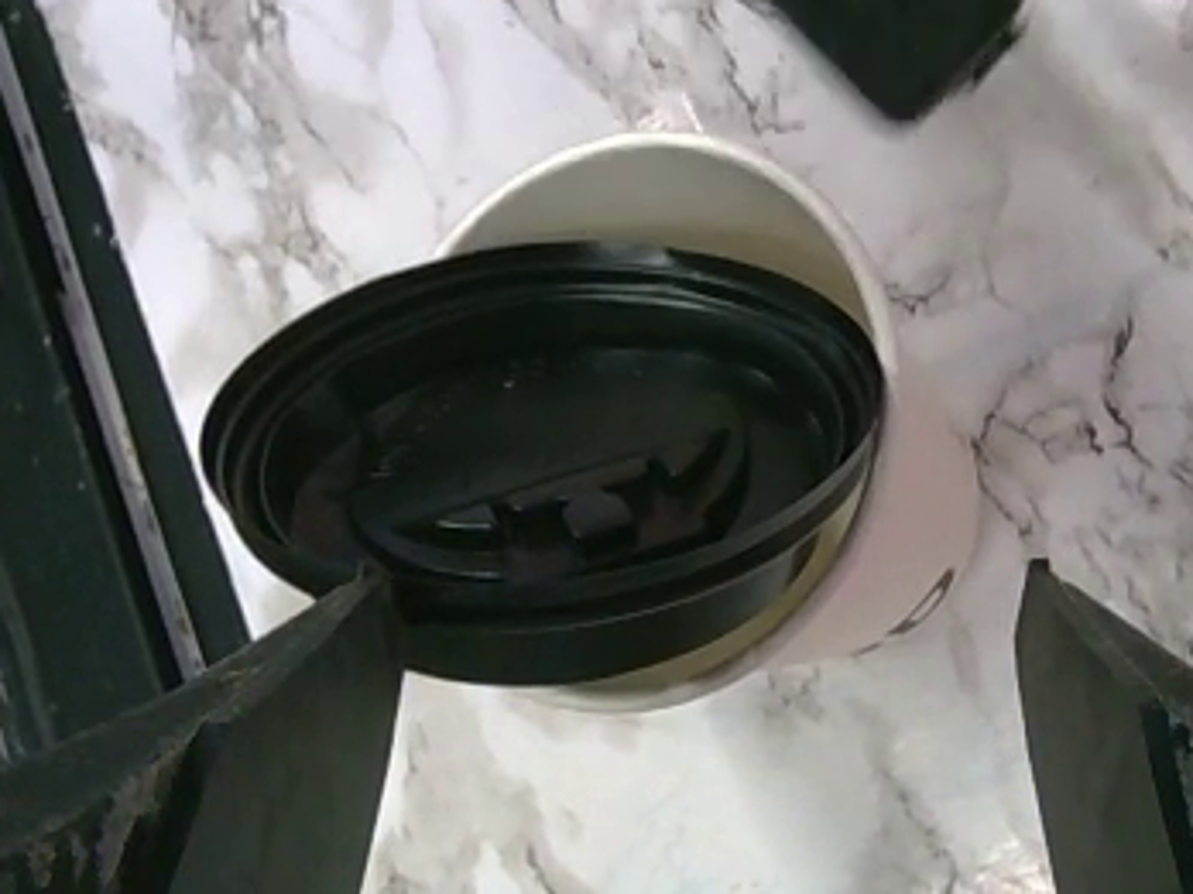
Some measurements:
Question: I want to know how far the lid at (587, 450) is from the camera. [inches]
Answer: I'd say 7.6in.

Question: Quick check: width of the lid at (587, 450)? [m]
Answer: Somewhere near 0.089m.

